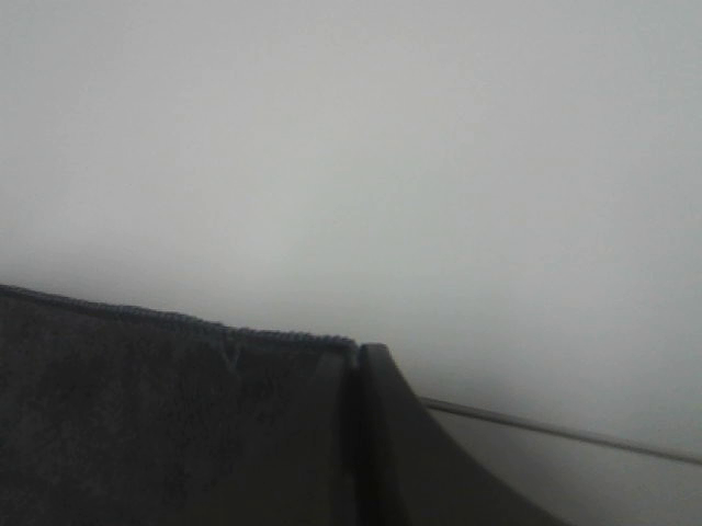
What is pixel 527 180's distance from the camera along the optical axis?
206 millimetres

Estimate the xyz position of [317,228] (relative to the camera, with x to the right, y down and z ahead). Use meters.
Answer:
(-0.014, -0.006, 0.221)

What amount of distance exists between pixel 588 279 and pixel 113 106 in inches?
10.88

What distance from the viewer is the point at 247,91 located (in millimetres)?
294

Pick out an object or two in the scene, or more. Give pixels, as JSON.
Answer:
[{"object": "towel", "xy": [144, 416]}]

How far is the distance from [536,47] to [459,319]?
0.461ft

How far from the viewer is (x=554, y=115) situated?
0.727 feet

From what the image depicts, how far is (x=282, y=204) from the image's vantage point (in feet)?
0.773

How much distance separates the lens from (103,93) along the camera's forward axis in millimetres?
336

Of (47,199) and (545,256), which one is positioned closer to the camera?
(545,256)

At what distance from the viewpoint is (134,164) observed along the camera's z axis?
283 millimetres

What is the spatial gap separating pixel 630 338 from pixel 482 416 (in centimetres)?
4.8

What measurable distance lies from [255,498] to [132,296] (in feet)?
0.588

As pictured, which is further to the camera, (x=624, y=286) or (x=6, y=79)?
(x=6, y=79)

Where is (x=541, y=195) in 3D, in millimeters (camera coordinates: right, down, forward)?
(69, -18, 200)

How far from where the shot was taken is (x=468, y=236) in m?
0.198

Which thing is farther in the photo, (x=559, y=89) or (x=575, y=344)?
(x=559, y=89)

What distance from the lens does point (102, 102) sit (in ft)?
1.083
